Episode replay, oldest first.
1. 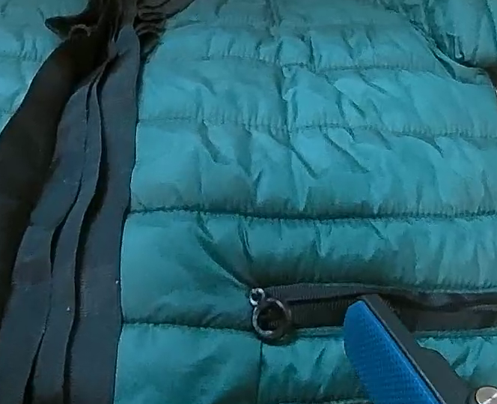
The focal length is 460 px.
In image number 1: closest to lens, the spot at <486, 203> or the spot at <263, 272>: spot at <263, 272>
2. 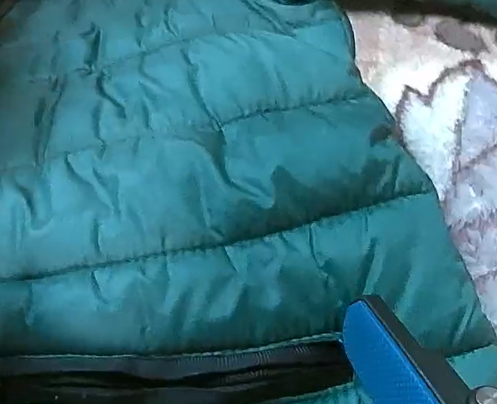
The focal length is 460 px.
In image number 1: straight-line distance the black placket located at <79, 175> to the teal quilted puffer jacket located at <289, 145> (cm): 8.7
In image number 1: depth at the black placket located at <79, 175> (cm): 17.4
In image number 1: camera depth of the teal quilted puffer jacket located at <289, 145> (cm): 19.2
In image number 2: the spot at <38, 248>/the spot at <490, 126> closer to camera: spot at <38, 248>
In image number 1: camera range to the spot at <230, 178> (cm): 17.8
